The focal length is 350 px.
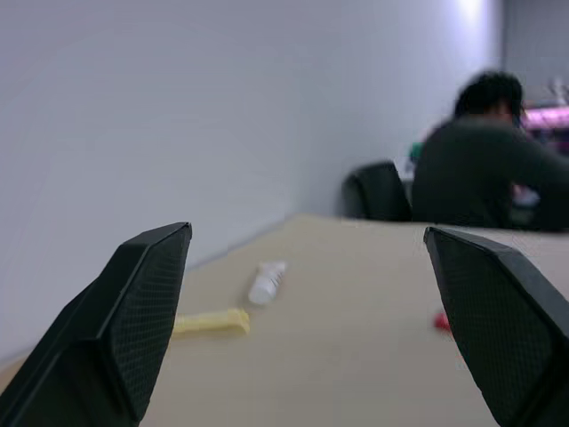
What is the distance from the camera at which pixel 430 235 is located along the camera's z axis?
0.10m

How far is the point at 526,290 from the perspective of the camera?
0.06 metres

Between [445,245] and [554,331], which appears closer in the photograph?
[554,331]

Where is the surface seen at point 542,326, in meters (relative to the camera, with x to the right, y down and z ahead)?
(0.045, 0.019, 0.060)

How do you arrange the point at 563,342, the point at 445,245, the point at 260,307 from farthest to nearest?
the point at 260,307, the point at 445,245, the point at 563,342

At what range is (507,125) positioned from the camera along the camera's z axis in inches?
38.44

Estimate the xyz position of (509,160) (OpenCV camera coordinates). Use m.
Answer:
(0.630, -0.153, 0.954)

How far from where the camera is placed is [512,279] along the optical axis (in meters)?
0.07

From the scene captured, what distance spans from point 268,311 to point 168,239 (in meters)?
0.48

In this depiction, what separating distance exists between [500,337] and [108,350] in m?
0.07

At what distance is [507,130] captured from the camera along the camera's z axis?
964mm

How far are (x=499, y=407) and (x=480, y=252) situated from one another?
0.03 metres

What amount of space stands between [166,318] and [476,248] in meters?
0.07

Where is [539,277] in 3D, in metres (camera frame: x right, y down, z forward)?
(0.050, 0.012, 0.068)

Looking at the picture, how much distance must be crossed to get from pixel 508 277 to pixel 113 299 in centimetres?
7.5

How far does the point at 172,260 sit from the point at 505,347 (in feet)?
0.24

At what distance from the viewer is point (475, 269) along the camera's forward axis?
0.08m

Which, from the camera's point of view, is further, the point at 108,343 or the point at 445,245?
the point at 445,245

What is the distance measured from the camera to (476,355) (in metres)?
0.08

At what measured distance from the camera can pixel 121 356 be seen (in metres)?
0.06

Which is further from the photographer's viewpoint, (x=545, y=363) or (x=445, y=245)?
(x=445, y=245)

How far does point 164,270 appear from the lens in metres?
0.08

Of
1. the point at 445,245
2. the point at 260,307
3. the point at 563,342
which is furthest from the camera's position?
the point at 260,307
